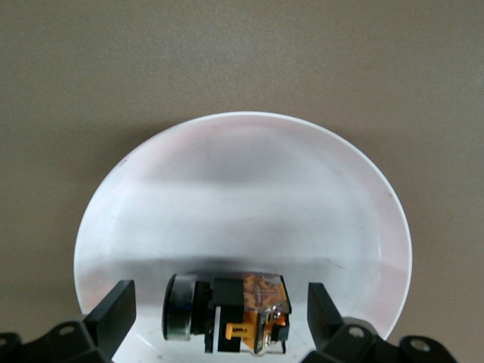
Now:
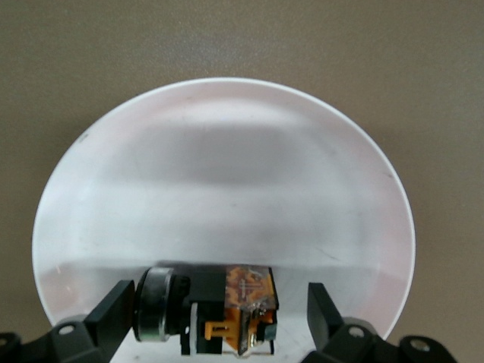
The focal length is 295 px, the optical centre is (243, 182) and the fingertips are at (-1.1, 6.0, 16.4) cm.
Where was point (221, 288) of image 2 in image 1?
[240, 294]
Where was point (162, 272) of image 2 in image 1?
[187, 278]
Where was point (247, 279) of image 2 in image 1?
[261, 285]
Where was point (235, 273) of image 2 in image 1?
[250, 280]
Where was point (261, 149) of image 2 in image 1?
[275, 169]
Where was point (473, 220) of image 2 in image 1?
[465, 232]
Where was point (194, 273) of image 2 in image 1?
[215, 279]
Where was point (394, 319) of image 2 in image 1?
[394, 320]
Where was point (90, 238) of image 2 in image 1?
[123, 245]
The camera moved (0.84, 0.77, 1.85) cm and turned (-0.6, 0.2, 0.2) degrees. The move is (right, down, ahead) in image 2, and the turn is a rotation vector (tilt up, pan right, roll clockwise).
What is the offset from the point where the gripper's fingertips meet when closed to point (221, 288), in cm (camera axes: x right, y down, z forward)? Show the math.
Same point in image 1: (240, 294)
Lens distortion: small
With the camera's turn undone = (240, 294) rotated by (0.6, -0.2, -0.2) degrees = (239, 290)
Parallax in x = 239 - 221 = 18 px
Pixels from centre = 239 - 243 = -4 px
Depth = (focal length · move right - pixels from centre · move ahead) / parallax = (295 · 0.84 - (-4) · 1.85) / 18 = (247.8 - (-7.4)) / 18 = 255.2 / 18 = 14.2 cm
Right of the camera = (x - centre x) · depth / focal length = (221 - 243) · 14.2 / 295 = -1.1 cm
Down from the camera = (y - centre y) · depth / focal length = (288 - 182) · 14.2 / 295 = 5.1 cm
Offset = (right, down, depth) - fingertips = (-1.1, 5.1, 14.2) - (-1.1, 6.0, 16.4) = (0.0, -0.9, -2.2) cm
Would closing now pinch that exact spot? maybe
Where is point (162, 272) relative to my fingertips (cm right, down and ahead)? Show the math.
Same point in image 1: (187, 278)
Lens distortion: small
With the camera's turn undone = (187, 278) rotated by (0.6, -0.2, -0.2) degrees = (186, 275)
Parallax in x = 186 - 162 = 24 px
Pixels from centre = 186 - 243 = -57 px
Depth = (focal length · move right - pixels from centre · move ahead) / parallax = (295 · 0.84 - (-57) · 1.85) / 24 = (247.8 - (-105.45)) / 24 = 353.25 / 24 = 14.7 cm
Right of the camera = (x - centre x) · depth / focal length = (162 - 243) · 14.7 / 295 = -4.0 cm
Down from the camera = (y - centre y) · depth / focal length = (272 - 182) · 14.7 / 295 = 4.5 cm
Offset = (right, down, depth) - fingertips = (-4.0, 4.5, 14.7) - (-1.1, 6.0, 16.4) = (-2.9, -1.5, -1.7) cm
Would closing now pinch that exact spot? maybe
